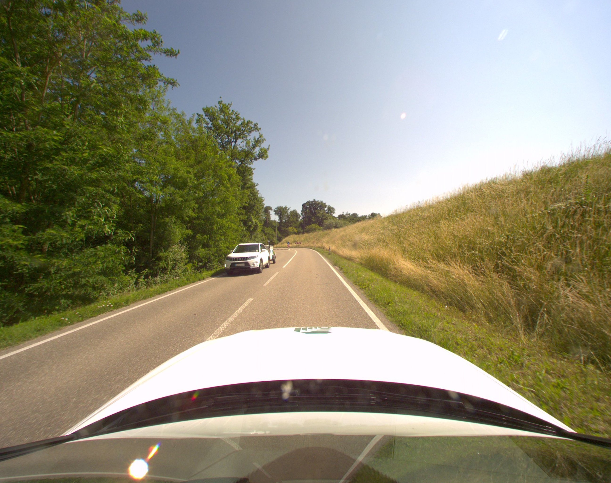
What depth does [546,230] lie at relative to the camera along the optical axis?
5.96 m

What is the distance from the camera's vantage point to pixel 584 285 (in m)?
3.81

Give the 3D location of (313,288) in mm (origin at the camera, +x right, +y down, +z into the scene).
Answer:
(107, 1536, 7387)

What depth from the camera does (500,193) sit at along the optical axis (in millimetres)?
10768

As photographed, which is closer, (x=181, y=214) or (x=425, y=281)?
(x=425, y=281)

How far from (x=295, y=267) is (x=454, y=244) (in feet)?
26.6

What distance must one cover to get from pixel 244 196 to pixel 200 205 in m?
10.2

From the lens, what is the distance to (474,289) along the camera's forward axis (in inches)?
214

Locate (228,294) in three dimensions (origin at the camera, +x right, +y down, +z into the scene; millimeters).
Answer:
(-2418, 1613, 6832)

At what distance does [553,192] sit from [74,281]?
1642cm

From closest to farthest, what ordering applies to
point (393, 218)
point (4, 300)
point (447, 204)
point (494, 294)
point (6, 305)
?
1. point (494, 294)
2. point (4, 300)
3. point (6, 305)
4. point (447, 204)
5. point (393, 218)

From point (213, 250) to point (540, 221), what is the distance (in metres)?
16.8

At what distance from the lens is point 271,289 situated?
24.0ft

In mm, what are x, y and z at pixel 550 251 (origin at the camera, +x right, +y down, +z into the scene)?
(5243, 244, 4986)

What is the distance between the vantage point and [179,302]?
20.1ft

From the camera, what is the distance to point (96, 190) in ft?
24.7

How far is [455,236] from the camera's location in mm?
8550

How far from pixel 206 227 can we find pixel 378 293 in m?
15.7

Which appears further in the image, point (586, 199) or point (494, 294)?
point (586, 199)

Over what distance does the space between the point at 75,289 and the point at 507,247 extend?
46.5 feet

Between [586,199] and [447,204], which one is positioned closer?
[586,199]

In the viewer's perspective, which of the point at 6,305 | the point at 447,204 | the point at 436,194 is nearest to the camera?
the point at 6,305

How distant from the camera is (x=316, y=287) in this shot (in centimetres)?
743
